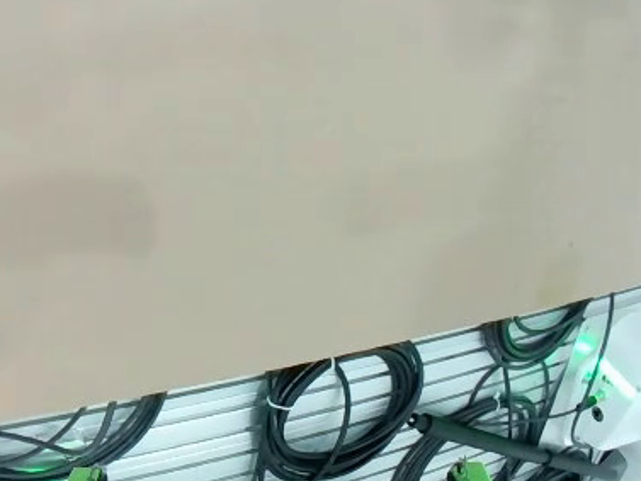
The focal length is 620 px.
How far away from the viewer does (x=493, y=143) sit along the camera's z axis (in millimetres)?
353

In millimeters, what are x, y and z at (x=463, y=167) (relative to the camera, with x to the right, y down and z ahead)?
(83, -43, 349)

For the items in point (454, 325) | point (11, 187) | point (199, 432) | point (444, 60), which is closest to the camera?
point (11, 187)

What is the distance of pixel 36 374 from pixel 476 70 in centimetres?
28.4

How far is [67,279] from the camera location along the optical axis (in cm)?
26.9

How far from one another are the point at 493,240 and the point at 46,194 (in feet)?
0.88

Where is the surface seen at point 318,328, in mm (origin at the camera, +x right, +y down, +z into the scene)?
(-1, 50, 350)

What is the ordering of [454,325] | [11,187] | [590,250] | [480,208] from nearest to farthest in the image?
[11,187]
[480,208]
[454,325]
[590,250]

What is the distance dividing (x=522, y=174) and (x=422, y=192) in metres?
0.08

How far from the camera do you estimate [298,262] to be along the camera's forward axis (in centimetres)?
32.5

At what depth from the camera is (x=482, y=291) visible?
0.40 meters

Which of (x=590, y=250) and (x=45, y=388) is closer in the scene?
(x=45, y=388)

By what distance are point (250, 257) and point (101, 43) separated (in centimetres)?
13.0

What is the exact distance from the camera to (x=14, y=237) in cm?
24.9

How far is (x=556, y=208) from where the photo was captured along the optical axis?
403 millimetres

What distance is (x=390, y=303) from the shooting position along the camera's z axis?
1.204ft

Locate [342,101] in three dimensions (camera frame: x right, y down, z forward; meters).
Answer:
(0.011, -0.068, 0.297)

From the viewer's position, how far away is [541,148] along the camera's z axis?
1.225 feet

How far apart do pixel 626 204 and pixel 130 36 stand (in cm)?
38.1

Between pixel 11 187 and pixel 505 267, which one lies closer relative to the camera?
pixel 11 187

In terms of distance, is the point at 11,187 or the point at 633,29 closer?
the point at 11,187

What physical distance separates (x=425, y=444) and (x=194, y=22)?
573 millimetres

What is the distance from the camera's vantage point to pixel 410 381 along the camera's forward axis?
0.61 meters
